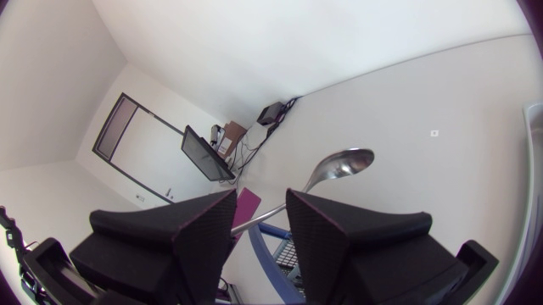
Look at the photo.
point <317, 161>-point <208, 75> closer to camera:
point <317, 161>
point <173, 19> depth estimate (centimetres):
85.7
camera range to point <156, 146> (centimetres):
254.5
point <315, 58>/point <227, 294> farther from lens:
point <315, 58>
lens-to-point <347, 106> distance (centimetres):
60.3
